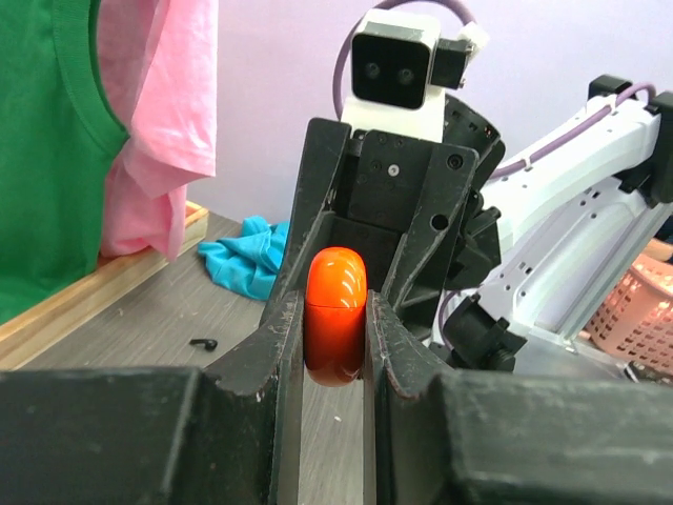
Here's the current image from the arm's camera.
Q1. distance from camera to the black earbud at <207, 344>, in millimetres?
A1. Approx. 502 mm

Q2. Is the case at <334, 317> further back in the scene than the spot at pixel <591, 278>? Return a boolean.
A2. False

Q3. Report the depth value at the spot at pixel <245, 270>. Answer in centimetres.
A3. Approx. 61.6 cm

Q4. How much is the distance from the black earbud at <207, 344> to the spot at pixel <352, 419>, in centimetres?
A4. Approx. 19.6 cm

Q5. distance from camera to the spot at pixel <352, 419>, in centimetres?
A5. Approx. 48.2 cm

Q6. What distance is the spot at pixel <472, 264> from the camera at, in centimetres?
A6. Approx. 32.0 cm

